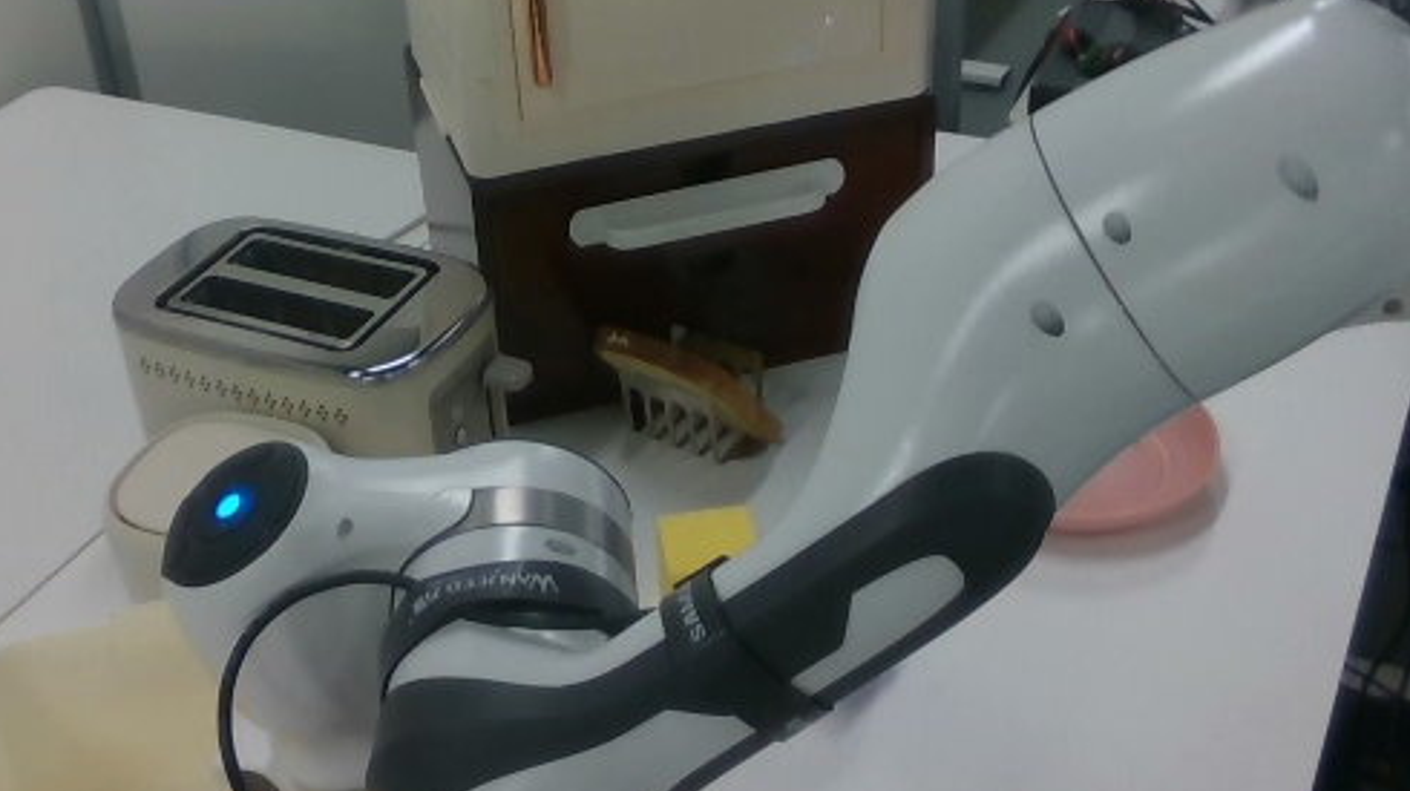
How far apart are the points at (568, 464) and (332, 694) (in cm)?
12.6
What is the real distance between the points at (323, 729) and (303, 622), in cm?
5.7
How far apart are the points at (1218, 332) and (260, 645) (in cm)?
35.3
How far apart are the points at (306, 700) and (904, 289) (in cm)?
27.9
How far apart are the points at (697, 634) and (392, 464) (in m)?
0.161
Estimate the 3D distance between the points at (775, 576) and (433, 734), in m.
0.128
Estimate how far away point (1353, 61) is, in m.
0.515
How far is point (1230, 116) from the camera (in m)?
0.523
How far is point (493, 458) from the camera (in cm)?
67.5
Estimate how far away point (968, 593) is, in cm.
55.9
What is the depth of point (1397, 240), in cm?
52.1
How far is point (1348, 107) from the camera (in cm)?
51.1
